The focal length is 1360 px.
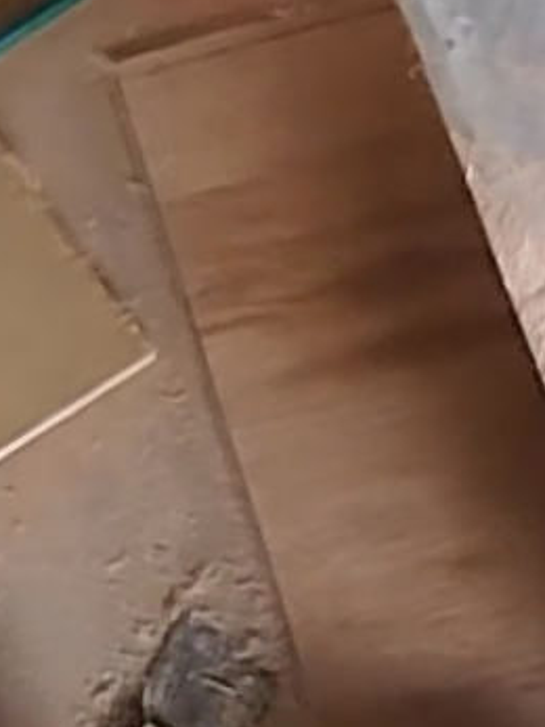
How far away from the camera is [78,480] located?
0.44m

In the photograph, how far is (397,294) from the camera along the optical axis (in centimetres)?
45.2

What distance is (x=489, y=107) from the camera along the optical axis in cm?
128.4

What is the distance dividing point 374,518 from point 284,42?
17.0 centimetres

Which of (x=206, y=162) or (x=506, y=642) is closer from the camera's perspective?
(x=506, y=642)

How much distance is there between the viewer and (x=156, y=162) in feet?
1.53

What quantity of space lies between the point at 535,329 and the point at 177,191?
0.84 metres

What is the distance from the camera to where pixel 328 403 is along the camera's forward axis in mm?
442

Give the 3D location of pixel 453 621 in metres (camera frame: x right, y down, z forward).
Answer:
(0.056, 0.080, 0.425)

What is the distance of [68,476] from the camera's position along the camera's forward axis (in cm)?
43.9

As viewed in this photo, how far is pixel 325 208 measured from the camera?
46.4 cm

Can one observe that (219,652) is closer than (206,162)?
Yes

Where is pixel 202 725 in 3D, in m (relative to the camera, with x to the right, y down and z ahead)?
(-0.022, 0.112, 0.419)

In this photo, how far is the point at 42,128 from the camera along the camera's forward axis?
0.47m

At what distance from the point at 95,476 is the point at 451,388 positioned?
0.12m

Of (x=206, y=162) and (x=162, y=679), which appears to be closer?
(x=162, y=679)

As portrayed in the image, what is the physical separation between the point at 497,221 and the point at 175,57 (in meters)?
0.82

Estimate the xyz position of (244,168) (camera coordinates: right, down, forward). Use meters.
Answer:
(-0.010, -0.067, 0.467)

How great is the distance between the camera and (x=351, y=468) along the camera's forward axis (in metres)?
0.44

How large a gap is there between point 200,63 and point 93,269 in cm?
8.4

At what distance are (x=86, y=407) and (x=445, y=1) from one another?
1.00 meters
